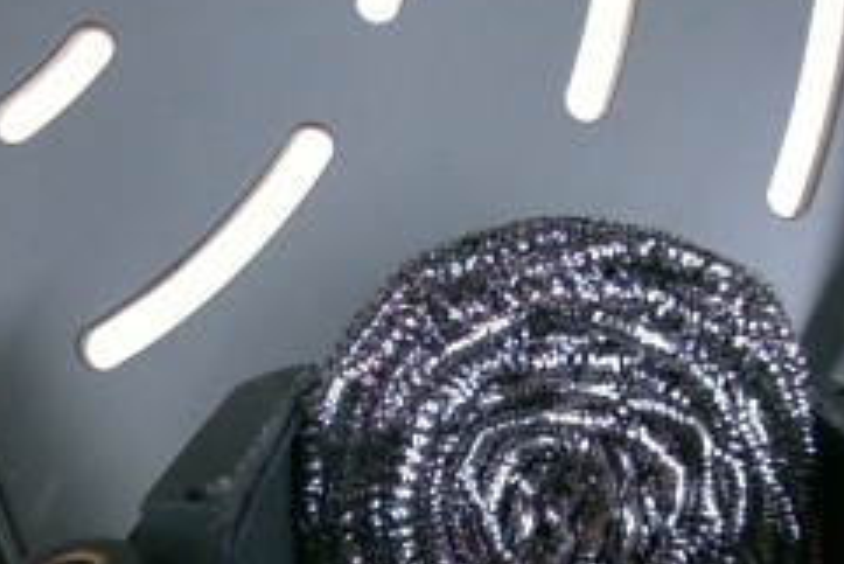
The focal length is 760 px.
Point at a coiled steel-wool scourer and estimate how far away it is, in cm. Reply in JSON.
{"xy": [558, 439], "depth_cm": 7.7}
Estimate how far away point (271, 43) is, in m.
0.13
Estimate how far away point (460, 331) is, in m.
0.08
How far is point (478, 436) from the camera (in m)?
0.08
